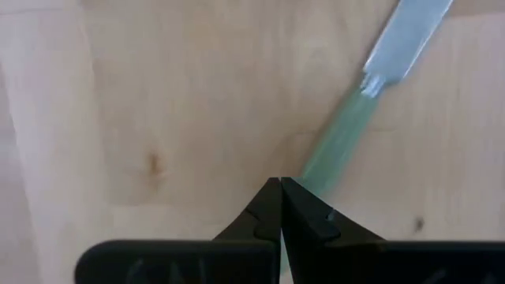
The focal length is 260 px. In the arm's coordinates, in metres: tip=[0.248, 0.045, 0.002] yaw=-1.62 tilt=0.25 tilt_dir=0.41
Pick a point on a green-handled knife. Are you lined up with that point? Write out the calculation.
Green-handled knife: pixel (418, 14)
Where the gripper would land: (281, 177)
Gap right in the image ≈ 0.056 m
Gap up in the image ≈ 0.073 m
Image right, in the arm's axes = (cos(yaw), sin(yaw)) = (cos(-1.62), sin(-1.62)) = (-0.049, -0.999)
Image up, in the arm's axes = (-sin(yaw), cos(yaw)) = (0.999, -0.049)
Move = gap right × image right + gap up × image up = 0.056 × (-0.049, -0.999) + 0.073 × (0.999, -0.049) = (0.070, -0.060) m
Target = tip + move = (0.248, 0.045) + (0.070, -0.060) = (0.318, -0.015) m
Distance to move = √(0.070² + (-0.060)²) = 0.092 m
Lined up (within 0.02 m)? 0.092 ≥ 0.02, so no
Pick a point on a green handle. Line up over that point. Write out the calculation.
Green handle: pixel (325, 166)
Where the gripper would land: (281, 177)
Gap right in the image ≈ 0.020 m
Gap up in the image ≈ 0.006 m
Image right, in the arm's axes = (cos(yaw), sin(yaw)) = (cos(-1.62), sin(-1.62)) = (-0.049, -0.999)
Image up, in the arm's axes = (-sin(yaw), cos(yaw)) = (0.999, -0.049)
Move = gap right × image right + gap up × image up = 0.020 × (-0.049, -0.999) + 0.006 × (0.999, -0.049) = (0.005, -0.020) m
Target = tip + move = (0.248, 0.045) + (0.005, -0.020) = (0.253, 0.025) m
Distance to move = √(0.005² + (-0.020)²) = 0.021 m
Lined up before moving (within 0.02 m)? 0.021 ≥ 0.02, so no
